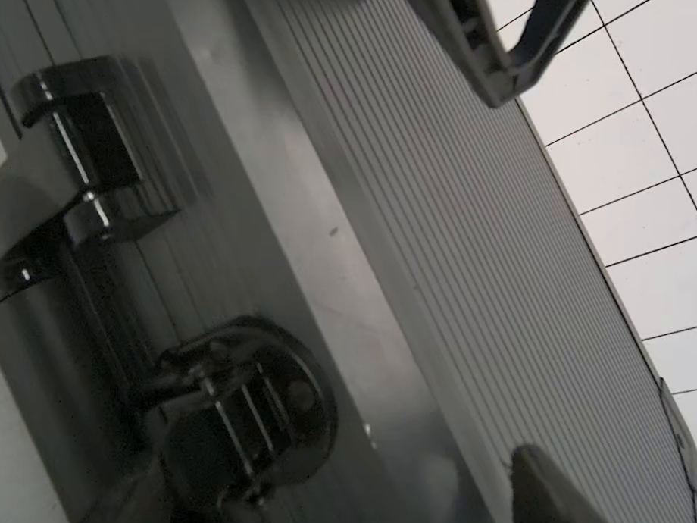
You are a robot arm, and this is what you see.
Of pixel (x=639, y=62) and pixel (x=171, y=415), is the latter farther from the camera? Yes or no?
No.
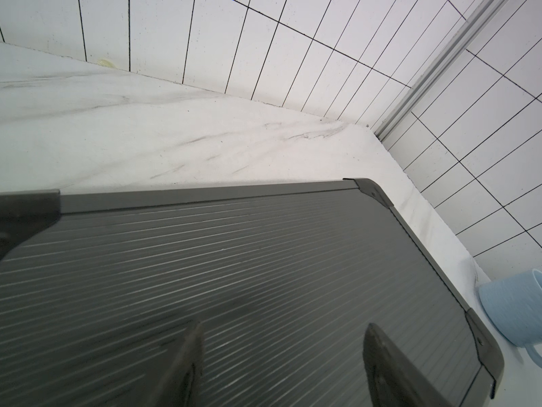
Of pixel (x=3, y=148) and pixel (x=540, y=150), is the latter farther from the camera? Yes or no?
Yes.
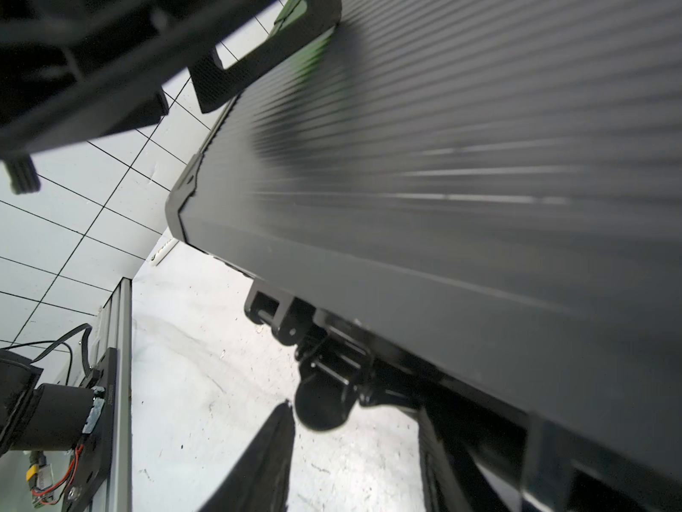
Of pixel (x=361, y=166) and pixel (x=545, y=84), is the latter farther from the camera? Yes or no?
No.
